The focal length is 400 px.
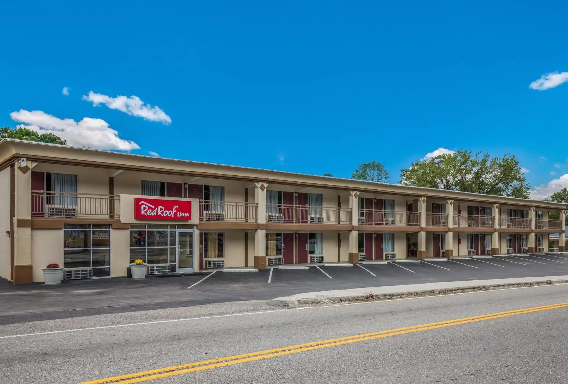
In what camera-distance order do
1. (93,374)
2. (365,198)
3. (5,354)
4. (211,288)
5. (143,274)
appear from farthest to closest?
(365,198) > (143,274) > (211,288) > (5,354) > (93,374)

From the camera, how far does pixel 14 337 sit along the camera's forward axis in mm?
8156

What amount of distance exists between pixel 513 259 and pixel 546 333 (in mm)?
33446

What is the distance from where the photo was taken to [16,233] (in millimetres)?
17469

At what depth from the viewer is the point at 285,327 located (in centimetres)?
901

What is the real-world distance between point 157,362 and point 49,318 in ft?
18.4

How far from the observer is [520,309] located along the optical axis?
11.5m

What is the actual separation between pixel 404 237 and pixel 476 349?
28195 mm

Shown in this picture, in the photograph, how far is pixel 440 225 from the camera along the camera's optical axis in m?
37.1

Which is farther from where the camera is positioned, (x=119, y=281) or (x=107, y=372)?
(x=119, y=281)

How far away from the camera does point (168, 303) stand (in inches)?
508

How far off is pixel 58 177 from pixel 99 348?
15.6 meters

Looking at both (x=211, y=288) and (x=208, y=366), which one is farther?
(x=211, y=288)

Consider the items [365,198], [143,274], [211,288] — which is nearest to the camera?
[211,288]

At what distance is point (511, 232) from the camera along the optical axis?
42656mm

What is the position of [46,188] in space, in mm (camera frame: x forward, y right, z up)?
(19750, -11714, 192)

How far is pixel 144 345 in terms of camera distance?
292 inches

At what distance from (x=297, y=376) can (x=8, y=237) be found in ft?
60.4

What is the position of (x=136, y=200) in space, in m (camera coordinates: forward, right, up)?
(20.34, -7.47, -0.43)

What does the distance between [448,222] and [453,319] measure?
28.2 m

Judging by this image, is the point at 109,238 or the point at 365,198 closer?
the point at 109,238

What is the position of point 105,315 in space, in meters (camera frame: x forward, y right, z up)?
(10.53, -4.70, -3.26)

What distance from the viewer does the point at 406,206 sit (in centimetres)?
3494
